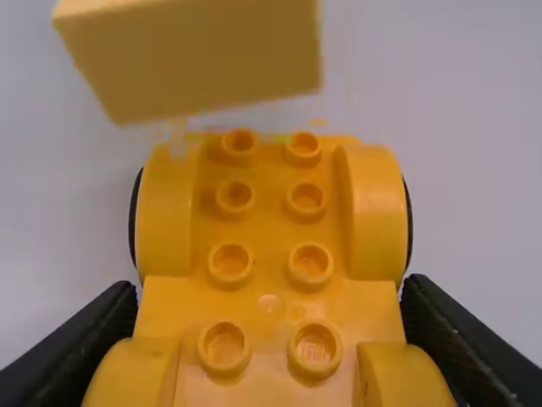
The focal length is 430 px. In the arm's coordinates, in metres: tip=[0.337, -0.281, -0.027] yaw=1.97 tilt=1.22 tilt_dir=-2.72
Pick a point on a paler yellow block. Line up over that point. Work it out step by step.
Paler yellow block: at (187, 17)
Going straight down, the gripper lands at: (268, 303)
Gap right in the picture ≈ -0.006 m
Gap up in the picture ≈ 0.007 m
Picture right, in the arm's axes = (cos(yaw), sin(yaw)) = (cos(1.97), sin(1.97)) = (-0.389, 0.921)
Picture up, in the arm's axes = (-sin(yaw), cos(yaw)) = (-0.921, -0.389)
Move = gap right · picture right + gap up · picture up = -0.006 · (-0.389, 0.921) + 0.007 · (-0.921, -0.389) = (-0.004, -0.008) m
Target = tip + move = (0.337, -0.281) + (-0.004, -0.008) = (0.333, -0.289) m
Length of the move = √((-0.004)² + (-0.008)²) = 0.009 m
Lined up before the move (within 0.02 m)? 0.009 < 0.02, so yes
